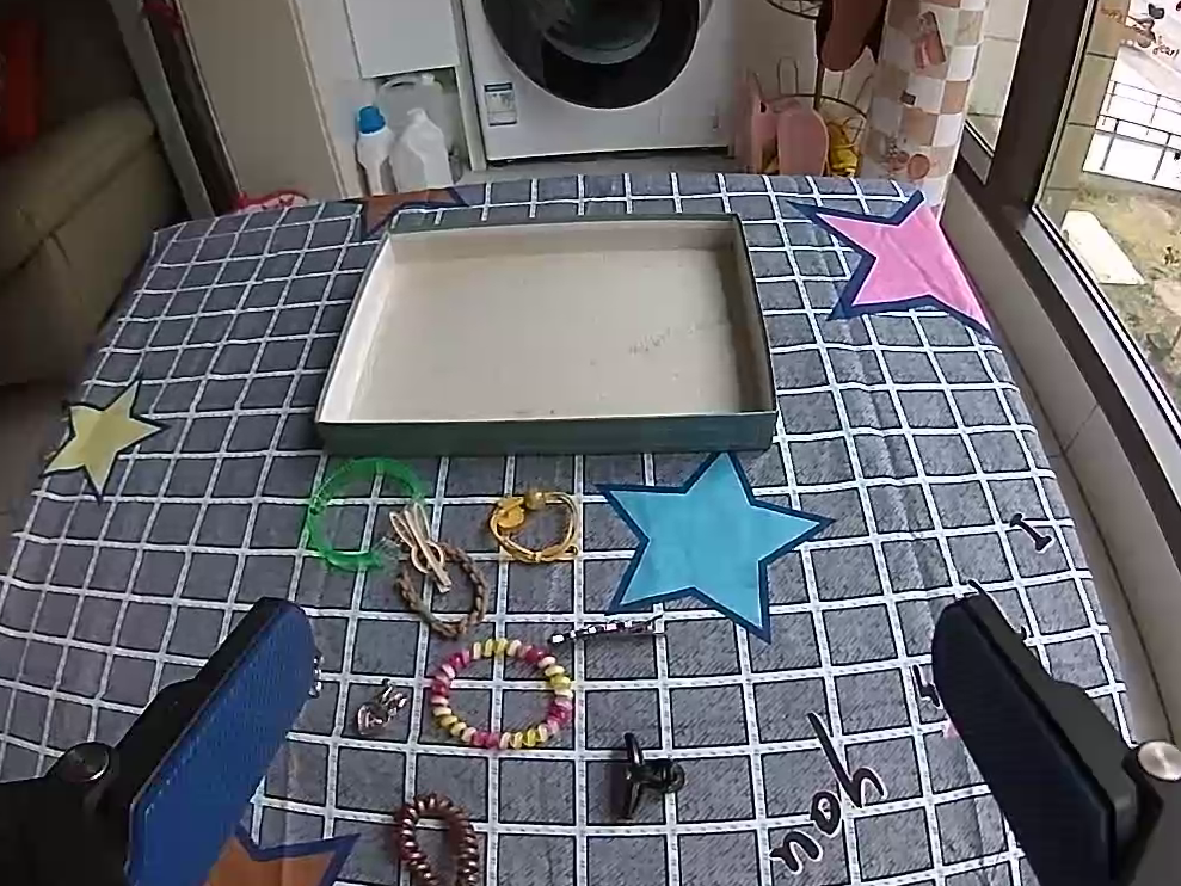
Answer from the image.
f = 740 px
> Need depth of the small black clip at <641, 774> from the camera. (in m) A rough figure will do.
roughly 0.32 m
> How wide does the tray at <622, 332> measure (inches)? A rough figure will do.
roughly 12 in
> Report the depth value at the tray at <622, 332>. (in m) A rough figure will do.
roughly 0.53 m
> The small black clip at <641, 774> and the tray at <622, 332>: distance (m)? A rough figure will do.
roughly 0.31 m
